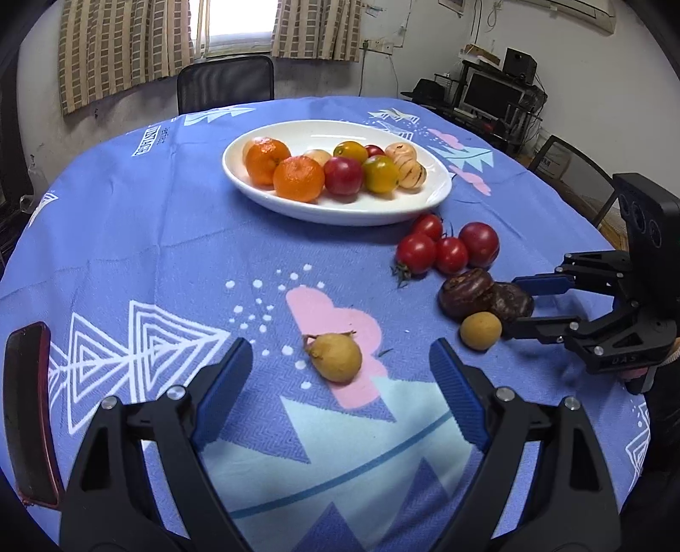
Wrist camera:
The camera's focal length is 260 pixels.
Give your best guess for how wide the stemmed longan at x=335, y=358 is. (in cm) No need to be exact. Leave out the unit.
3
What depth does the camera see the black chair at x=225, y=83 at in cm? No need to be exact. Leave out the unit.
79
